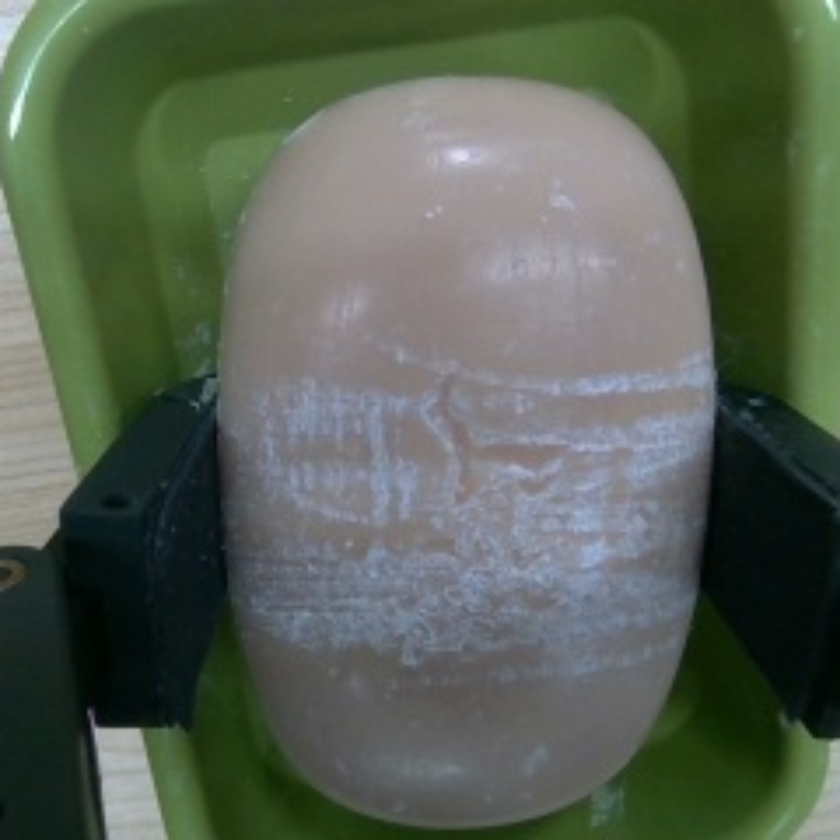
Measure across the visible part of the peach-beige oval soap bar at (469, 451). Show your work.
Physical size ≈ 4.9 cm
Opposite edges: (222, 451), (708, 451)
Size in the image = 708 - 222 = 486 px
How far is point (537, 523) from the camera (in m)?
0.072
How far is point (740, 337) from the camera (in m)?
0.095
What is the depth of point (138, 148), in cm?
10.0
